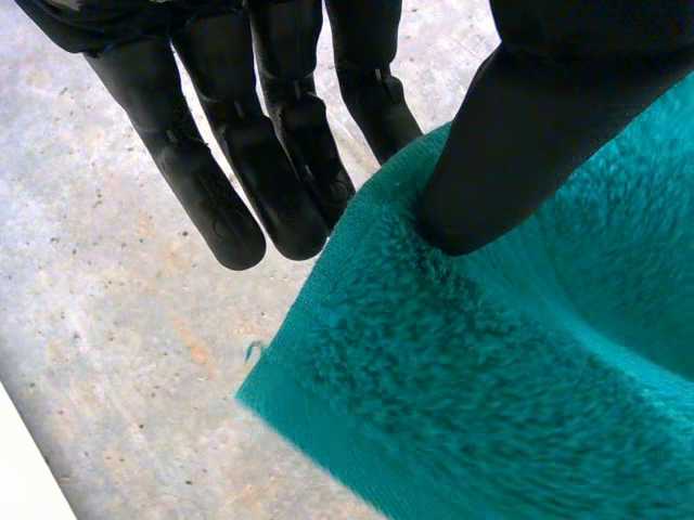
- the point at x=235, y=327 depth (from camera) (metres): 0.556
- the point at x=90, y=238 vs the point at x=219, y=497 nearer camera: point at x=219, y=497
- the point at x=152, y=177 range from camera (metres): 0.630
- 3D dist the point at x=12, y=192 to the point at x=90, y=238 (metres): 0.175
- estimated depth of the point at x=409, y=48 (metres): 0.632
